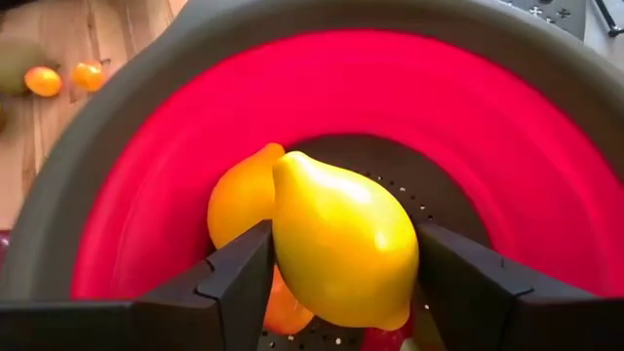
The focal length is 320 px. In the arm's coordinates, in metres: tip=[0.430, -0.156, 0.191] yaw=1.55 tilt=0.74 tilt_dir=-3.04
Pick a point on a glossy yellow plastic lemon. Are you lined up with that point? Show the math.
Glossy yellow plastic lemon: pixel (340, 243)
Going straight down, the gripper lands at: (350, 230)
Offset right in the image ~ -0.002 m
Offset up in the image ~ -0.007 m
Image right, in the arm's axes = (cos(yaw), sin(yaw)) = (cos(1.55), sin(1.55)) = (0.021, 1.000)
Image up, in the arm's axes = (-sin(yaw), cos(yaw)) = (-1.000, 0.021)
Move = offset right * image right + offset up * image up = -0.002 * (0.021, 1.000) + (-0.007) * (-1.000, 0.021) = (0.007, -0.002) m
Target = tip + move = (0.430, -0.156) + (0.007, -0.002) = (0.437, -0.158) m
Distance to move = sqrt(0.007**2 + (-0.002)**2) = 0.007 m
Lined up (within 0.02 m)? 0.007 < 0.02, so yes
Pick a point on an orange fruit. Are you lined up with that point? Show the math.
Orange fruit: pixel (239, 199)
Going straight down, the gripper lands at: (350, 230)
Offset right in the image ~ -0.045 m
Offset up in the image ~ 0.017 m
Image right, in the arm's axes = (cos(yaw), sin(yaw)) = (cos(1.55), sin(1.55)) = (0.021, 1.000)
Image up, in the arm's axes = (-sin(yaw), cos(yaw)) = (-1.000, 0.021)
Move = offset right * image right + offset up * image up = -0.045 * (0.021, 1.000) + 0.017 * (-1.000, 0.021) = (-0.018, -0.045) m
Target = tip + move = (0.430, -0.156) + (-0.018, -0.045) = (0.412, -0.201) m
Distance to move = sqrt((-0.018)**2 + (-0.045)**2) = 0.048 m
Lined up (within 0.02 m)? 0.048 >= 0.02, so no
